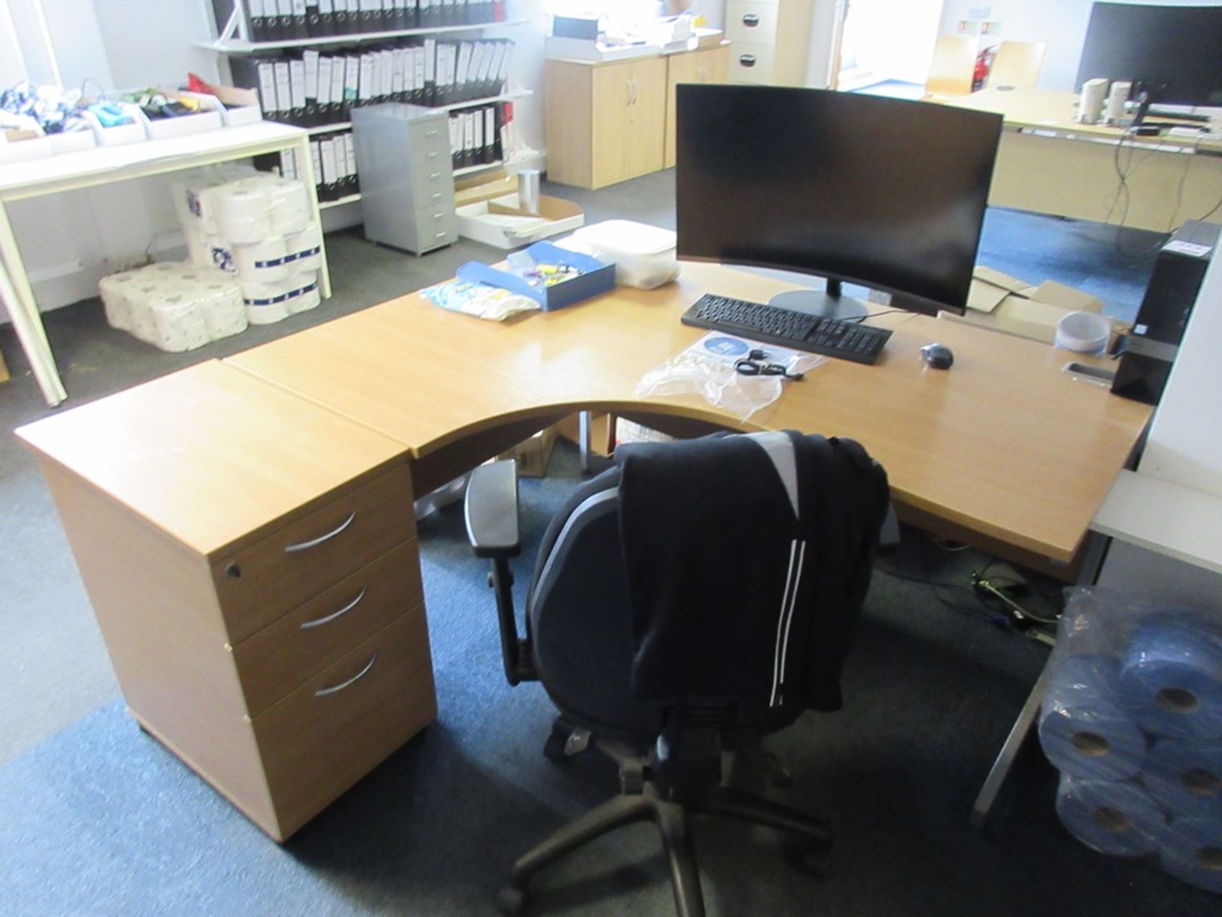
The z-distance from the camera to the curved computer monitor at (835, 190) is 231.3 cm.
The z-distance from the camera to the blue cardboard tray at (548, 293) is 240.6 cm.
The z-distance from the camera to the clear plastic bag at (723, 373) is 216.3 cm.
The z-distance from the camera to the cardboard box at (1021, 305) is 293.1 cm.
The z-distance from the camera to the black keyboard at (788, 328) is 229.9 cm.
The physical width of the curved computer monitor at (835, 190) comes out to 61.2 cm.
